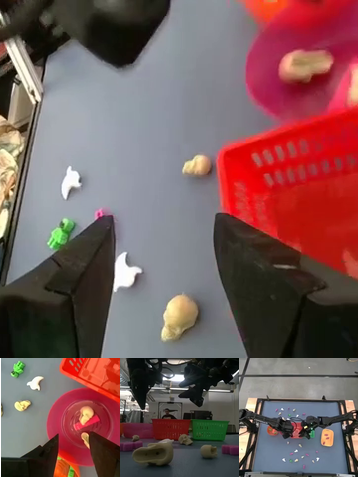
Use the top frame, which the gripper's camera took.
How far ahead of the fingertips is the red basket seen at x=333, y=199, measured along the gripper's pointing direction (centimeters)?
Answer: Measured along the approach axis, the fingertips are short of the red basket seen at x=333, y=199 by 9.2cm.
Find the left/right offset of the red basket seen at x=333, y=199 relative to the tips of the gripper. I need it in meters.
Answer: Lining my fingers up with the red basket seen at x=333, y=199 takes a sideways move of 0.119m right.
